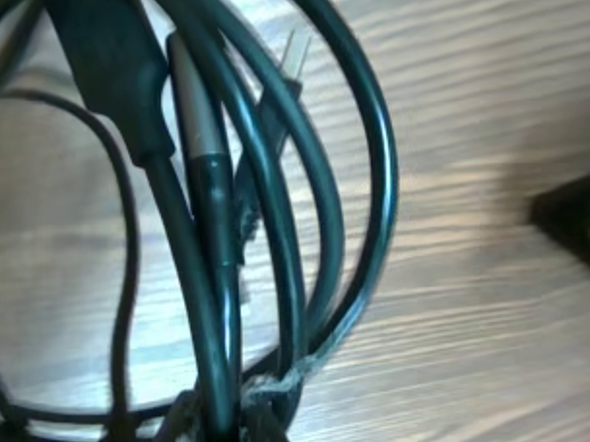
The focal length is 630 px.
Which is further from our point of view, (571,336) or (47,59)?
(571,336)

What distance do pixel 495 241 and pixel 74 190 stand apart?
0.801ft

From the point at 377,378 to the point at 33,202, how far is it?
21.9 cm

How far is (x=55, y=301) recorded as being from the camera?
31.3cm

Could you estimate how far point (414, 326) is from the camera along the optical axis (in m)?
0.38

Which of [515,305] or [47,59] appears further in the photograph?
[515,305]

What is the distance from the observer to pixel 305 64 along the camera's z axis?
0.33 metres

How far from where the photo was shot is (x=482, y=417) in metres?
0.41

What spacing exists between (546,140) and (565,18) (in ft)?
0.23

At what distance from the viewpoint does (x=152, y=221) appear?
322 mm

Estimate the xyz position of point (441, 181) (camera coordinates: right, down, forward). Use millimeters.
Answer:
(82, -23, 370)

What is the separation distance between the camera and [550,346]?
415 millimetres

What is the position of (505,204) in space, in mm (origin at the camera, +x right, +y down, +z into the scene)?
(123, -10, 386)

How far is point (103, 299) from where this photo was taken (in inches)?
12.63

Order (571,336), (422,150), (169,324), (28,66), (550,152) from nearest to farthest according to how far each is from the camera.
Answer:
(28,66) → (169,324) → (422,150) → (550,152) → (571,336)

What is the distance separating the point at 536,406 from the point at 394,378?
0.341 feet

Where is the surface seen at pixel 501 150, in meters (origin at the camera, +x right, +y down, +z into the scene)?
(0.119, -0.041, 0.378)

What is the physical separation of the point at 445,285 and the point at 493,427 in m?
0.10

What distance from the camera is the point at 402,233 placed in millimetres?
368

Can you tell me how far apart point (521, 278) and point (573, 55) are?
0.14 m

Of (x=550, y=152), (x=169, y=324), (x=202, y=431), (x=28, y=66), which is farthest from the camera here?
(x=550, y=152)

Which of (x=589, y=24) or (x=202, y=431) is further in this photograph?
(x=589, y=24)

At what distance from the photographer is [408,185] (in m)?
0.36
